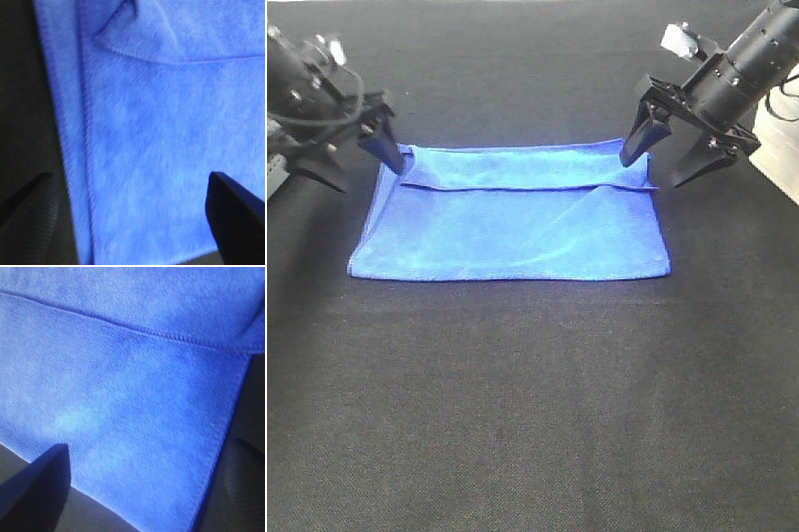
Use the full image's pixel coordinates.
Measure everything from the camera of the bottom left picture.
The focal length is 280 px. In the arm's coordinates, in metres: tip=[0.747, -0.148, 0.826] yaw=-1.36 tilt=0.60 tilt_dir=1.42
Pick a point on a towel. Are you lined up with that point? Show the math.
Towel: at (123, 394)
Spot straight below the gripper: (204, 421)
Error right in the picture ~ -0.065 m
Error up in the picture ~ 0.012 m
Picture right, in the arm's axes = (cos(yaw), sin(yaw)) = (cos(-1.36), sin(-1.36)) = (0.209, -0.978)
Picture up, in the arm's axes = (-sin(yaw), cos(yaw)) = (0.978, 0.209)
Move = error right * picture right + error up * picture up = -0.065 * (0.209, -0.978) + 0.012 * (0.978, 0.209) = (-0.002, 0.066) m
Target = tip + move = (0.747, -0.148) + (-0.002, 0.066) = (0.745, -0.082) m
Length of the move = sqrt((-0.002)**2 + 0.066**2) = 0.066 m
Lined up (within 0.02 m)? 0.066 >= 0.02, so no
